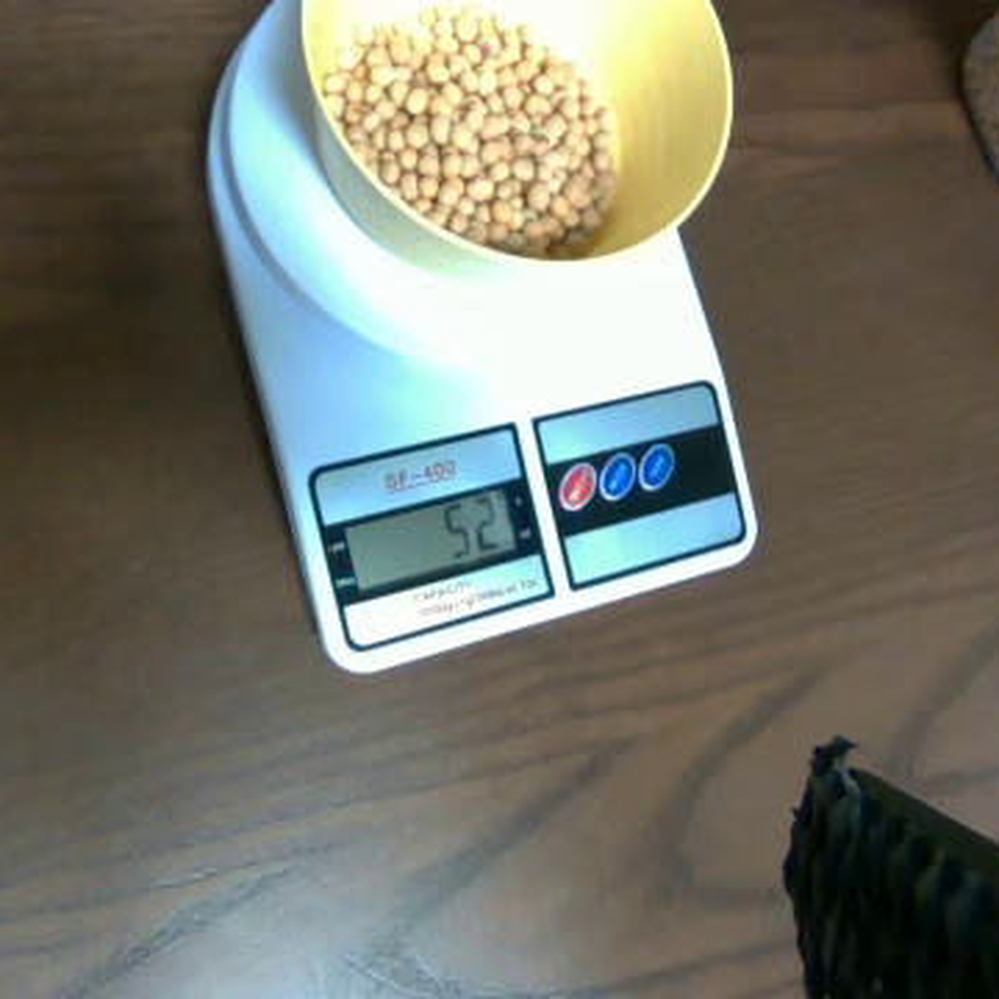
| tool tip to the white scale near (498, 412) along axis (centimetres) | 19.1 |
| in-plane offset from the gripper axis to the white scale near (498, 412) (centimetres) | right 3.7; down 2.6 |
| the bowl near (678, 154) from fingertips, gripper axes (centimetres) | right 8.5; up 4.9; forward 20.1 |
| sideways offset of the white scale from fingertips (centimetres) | right 3.7 |
